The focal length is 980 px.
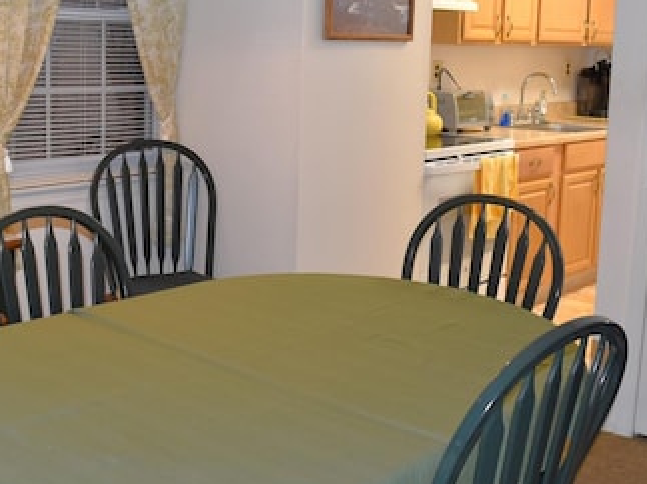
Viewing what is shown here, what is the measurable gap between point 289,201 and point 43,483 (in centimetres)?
240

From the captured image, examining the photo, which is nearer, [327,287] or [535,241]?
[327,287]

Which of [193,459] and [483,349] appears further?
[483,349]

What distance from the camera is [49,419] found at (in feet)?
5.65

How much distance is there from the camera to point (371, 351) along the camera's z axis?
2129 mm

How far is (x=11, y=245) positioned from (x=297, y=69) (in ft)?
4.26

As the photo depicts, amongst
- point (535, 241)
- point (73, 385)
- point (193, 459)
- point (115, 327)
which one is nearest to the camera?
point (193, 459)

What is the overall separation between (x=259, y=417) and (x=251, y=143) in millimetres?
2286

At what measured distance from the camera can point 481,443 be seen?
1.54m

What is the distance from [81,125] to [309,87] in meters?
0.97

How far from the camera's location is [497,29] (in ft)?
17.7

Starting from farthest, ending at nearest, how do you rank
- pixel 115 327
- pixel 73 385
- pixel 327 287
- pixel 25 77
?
1. pixel 25 77
2. pixel 327 287
3. pixel 115 327
4. pixel 73 385

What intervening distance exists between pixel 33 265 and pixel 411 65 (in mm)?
2236

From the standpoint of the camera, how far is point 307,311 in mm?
2403

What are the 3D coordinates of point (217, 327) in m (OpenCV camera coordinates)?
(-0.24, 0.19, 2.25)

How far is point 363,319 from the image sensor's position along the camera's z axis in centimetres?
235

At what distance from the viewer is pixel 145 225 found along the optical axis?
3.70 meters

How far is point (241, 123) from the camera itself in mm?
3952

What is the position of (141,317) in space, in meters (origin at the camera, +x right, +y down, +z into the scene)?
(-0.43, 0.18, 2.29)

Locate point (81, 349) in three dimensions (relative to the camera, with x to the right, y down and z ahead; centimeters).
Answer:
(-51, 23, 207)

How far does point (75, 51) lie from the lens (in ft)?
12.7

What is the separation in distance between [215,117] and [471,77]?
8.05ft

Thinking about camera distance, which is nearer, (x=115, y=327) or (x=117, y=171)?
(x=115, y=327)
